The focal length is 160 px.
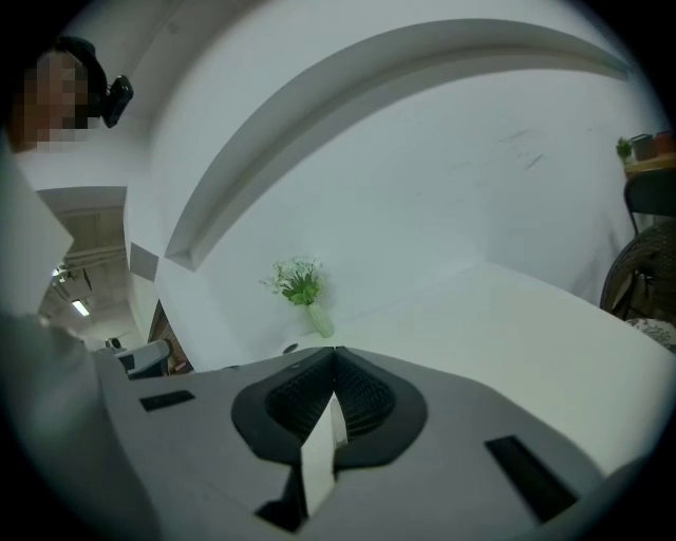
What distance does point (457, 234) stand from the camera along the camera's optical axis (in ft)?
1.289

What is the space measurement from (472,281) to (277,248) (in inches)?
25.94

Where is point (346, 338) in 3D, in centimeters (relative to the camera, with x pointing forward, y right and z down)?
(46.9, 2.8, 21.4)

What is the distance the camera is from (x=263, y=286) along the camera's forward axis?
0.650 metres

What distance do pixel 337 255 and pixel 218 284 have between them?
28.55 inches

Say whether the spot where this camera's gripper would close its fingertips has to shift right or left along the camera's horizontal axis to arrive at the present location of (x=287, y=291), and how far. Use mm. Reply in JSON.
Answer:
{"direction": "left", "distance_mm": 133}

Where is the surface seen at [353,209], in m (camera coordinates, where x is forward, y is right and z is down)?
(0.475, 0.047, -0.184)

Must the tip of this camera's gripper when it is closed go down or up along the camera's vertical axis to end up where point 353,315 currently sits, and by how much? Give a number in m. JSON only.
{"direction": "down", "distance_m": 0.108}

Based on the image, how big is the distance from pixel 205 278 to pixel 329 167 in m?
0.934

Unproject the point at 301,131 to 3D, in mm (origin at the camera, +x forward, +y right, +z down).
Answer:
(471, -133, -505)

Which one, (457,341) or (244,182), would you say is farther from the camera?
(244,182)

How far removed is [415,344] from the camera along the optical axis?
310mm

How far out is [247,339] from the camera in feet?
2.527

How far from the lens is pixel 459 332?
0.272 m

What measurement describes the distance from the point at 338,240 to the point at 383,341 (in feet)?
1.074

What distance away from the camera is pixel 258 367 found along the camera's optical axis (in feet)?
0.246

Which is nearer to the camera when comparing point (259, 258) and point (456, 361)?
point (456, 361)

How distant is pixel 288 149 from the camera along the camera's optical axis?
0.500m

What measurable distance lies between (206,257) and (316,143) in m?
0.831

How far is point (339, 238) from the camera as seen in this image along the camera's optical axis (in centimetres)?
50.5

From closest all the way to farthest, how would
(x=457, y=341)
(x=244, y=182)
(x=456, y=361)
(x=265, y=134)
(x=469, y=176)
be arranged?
(x=456, y=361) < (x=457, y=341) < (x=469, y=176) < (x=265, y=134) < (x=244, y=182)

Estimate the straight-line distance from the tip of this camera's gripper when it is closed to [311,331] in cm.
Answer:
55.5

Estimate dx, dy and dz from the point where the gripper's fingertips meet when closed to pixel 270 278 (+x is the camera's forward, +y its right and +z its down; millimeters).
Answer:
(310, -176, -28)

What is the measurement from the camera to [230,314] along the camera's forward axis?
777 millimetres

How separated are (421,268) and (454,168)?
31.7cm

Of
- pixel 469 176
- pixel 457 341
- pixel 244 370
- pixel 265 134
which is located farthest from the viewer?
pixel 265 134

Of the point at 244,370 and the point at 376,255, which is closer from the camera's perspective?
the point at 244,370
